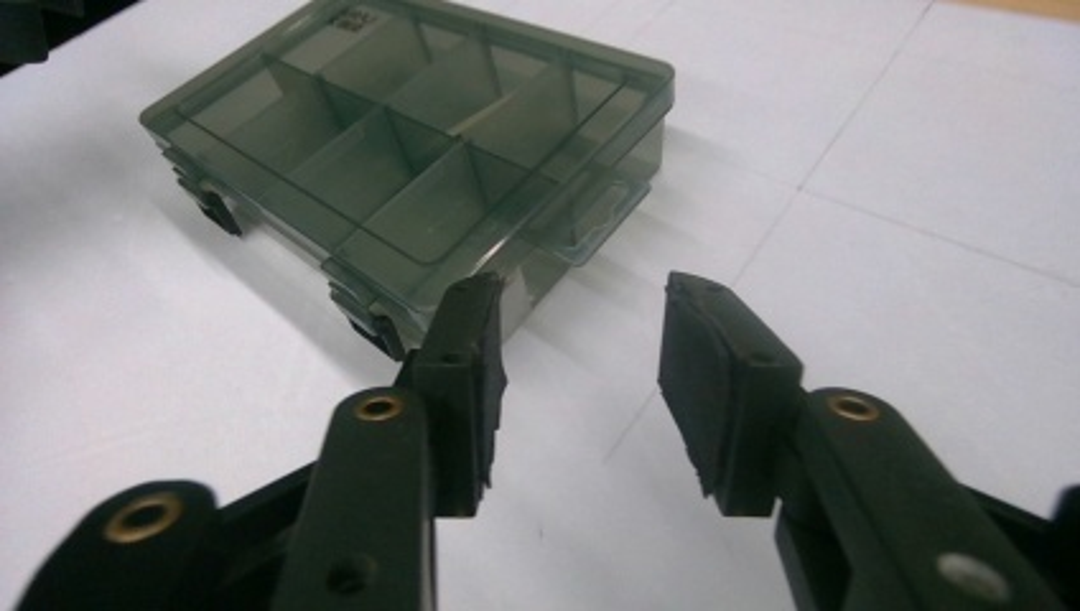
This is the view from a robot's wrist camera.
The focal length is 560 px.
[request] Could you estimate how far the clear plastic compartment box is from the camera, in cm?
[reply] ~23.7 cm
